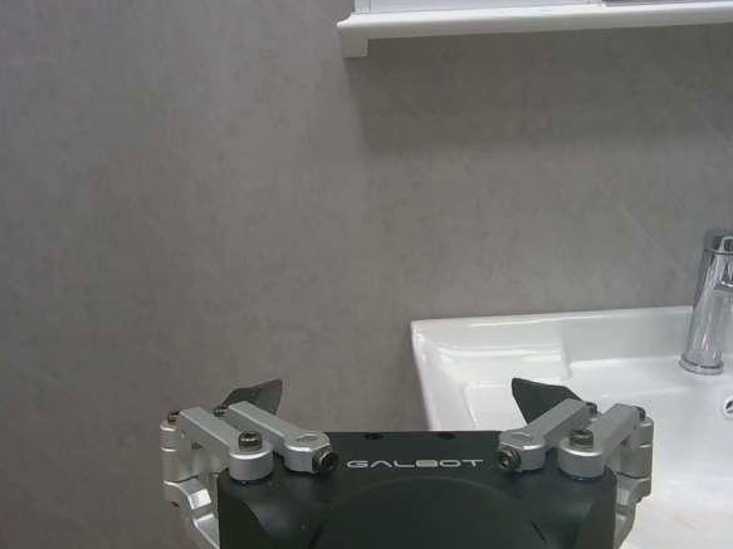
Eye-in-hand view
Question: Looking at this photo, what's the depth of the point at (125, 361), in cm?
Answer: 74.3

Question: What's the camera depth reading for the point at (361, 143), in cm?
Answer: 67.2

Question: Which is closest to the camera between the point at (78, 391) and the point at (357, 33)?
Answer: point at (357, 33)

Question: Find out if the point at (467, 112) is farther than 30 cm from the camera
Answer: Yep

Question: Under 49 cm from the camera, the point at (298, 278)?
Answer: Nope

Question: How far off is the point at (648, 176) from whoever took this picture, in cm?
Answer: 67.7

